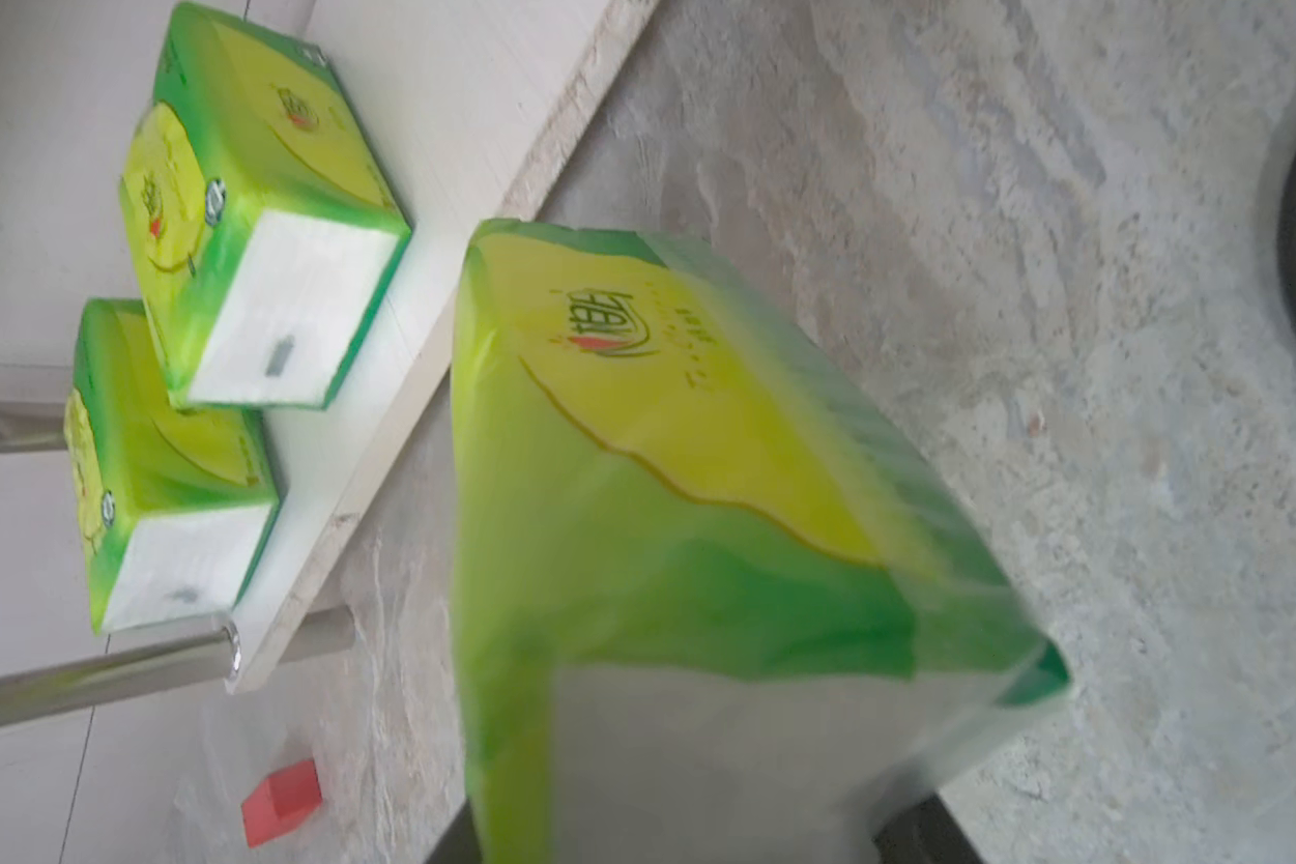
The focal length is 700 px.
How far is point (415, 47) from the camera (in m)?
0.28
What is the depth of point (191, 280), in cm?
25.5
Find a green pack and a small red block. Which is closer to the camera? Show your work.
Green pack: pixel (267, 233), depth ≈ 24.8 cm
Small red block: pixel (282, 803), depth ≈ 45.8 cm
Depths: 24.8 < 45.8
Closer: green pack
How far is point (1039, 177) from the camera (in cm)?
19.2
